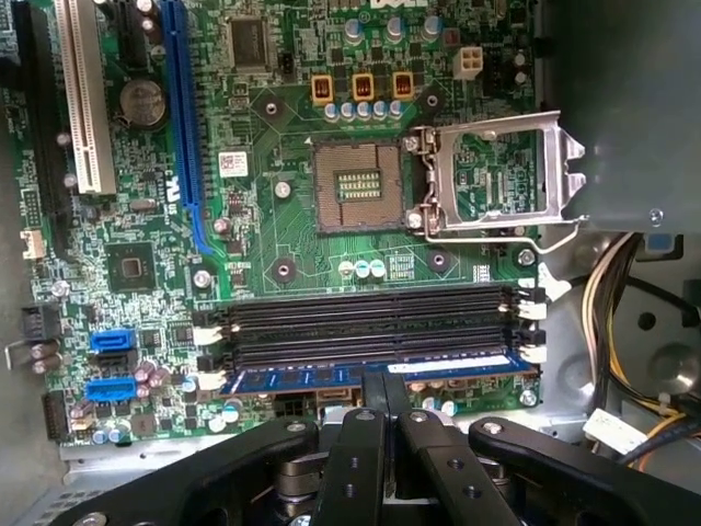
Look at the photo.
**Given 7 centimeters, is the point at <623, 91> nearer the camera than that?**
No.

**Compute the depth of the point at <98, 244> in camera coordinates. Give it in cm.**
20.4 centimeters.

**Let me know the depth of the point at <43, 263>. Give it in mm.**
203 millimeters.

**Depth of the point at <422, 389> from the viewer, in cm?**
20.7 centimeters.

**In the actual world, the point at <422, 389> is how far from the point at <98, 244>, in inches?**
6.6 inches.

